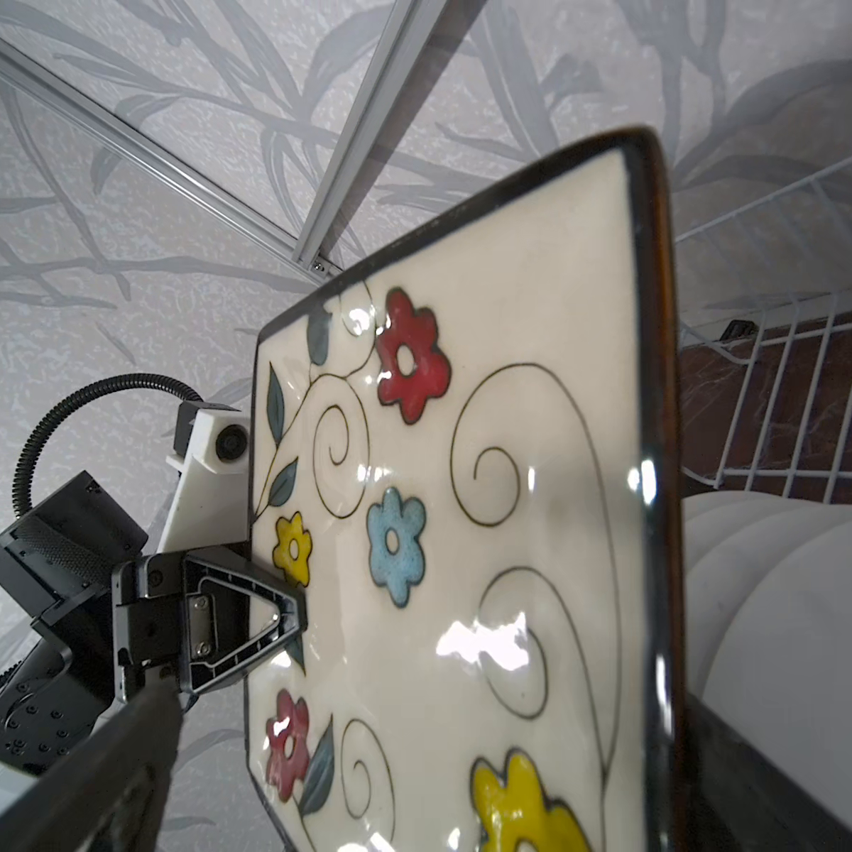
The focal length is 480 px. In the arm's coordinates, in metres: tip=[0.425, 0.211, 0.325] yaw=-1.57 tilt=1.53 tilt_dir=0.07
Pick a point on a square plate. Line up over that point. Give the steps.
Square plate: pixel (464, 463)
Spot straight below the gripper: (530, 756)
Offset right in the picture ≈ 0.025 m (as if seen from straight overhead; perspective puts the point's pixel left of the landing spot)
Offset up in the picture ≈ 0.049 m
Picture right, in the arm's axes = (cos(yaw), sin(yaw)) = (cos(-1.57), sin(-1.57)) = (0.001, -1.000)
Picture up, in the arm's axes = (-sin(yaw), cos(yaw)) = (1.000, 0.001)
Move = offset right · picture right + offset up · picture up = 0.025 · (0.001, -1.000) + 0.049 · (1.000, 0.001) = (0.049, -0.025) m
New position = tip + move = (0.425, 0.211) + (0.049, -0.025) = (0.474, 0.186) m
Distance to move = √(0.049² + (-0.025)²) = 0.055 m
Lined up before moving (within 0.02 m)? 0.055 ≥ 0.02, so no
